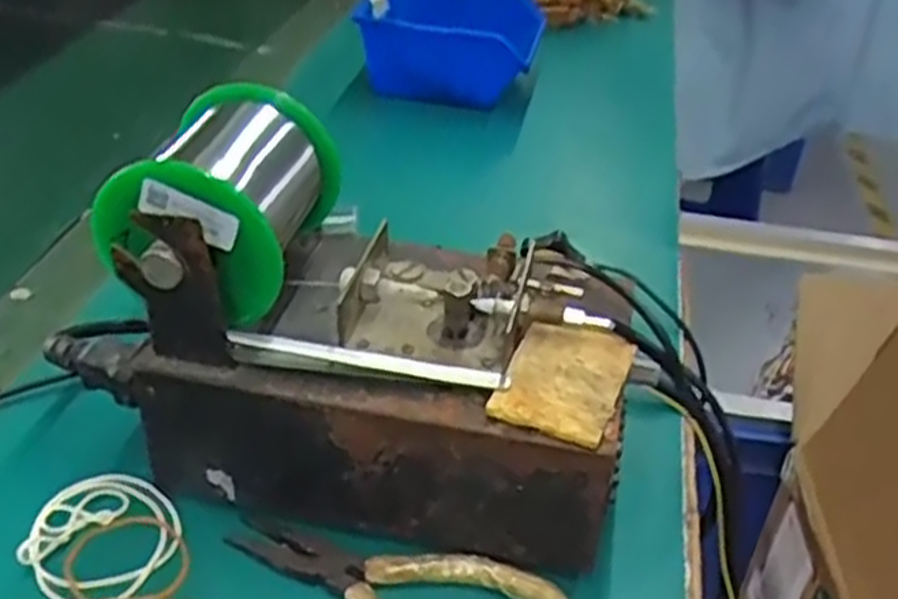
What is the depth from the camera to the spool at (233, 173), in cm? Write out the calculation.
Edge pixels: (279, 90), (164, 276)
Physical span across the view: about 8.6 cm
Span in pixels = sqrt((279 - 164)^2 + (276 - 90)^2) = 219 px
Focal length: about 930 px
Depth = focal length * physical span / span in pixels = 930 * 8.6 / 219 = 36.5 cm
